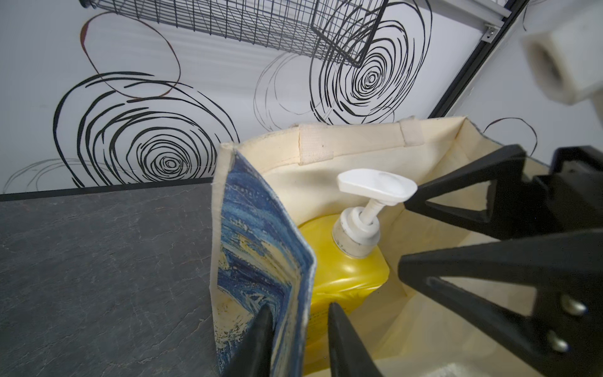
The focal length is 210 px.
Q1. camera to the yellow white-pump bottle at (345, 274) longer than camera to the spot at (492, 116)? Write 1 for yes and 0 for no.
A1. 0

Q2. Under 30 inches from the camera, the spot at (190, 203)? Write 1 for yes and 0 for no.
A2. 1

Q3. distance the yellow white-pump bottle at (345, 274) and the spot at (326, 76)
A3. 43 centimetres

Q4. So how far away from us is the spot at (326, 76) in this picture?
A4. 47 centimetres

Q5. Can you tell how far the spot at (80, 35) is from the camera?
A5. 29 centimetres

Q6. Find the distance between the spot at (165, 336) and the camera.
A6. 28 centimetres

